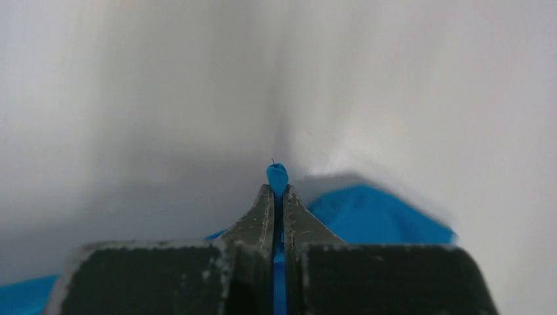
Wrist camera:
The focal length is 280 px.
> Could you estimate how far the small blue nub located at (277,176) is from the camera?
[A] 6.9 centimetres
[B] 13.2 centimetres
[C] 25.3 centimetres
[B]
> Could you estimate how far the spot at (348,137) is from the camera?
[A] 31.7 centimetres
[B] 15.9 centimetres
[B]
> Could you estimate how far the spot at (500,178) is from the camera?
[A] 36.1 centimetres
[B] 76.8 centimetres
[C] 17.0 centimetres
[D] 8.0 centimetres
[C]
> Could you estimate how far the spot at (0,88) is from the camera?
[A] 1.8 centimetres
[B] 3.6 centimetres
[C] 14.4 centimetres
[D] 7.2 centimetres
[C]
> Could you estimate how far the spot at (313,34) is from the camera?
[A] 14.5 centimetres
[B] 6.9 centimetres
[A]
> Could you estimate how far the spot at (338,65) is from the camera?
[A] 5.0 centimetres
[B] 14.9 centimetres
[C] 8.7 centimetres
[B]
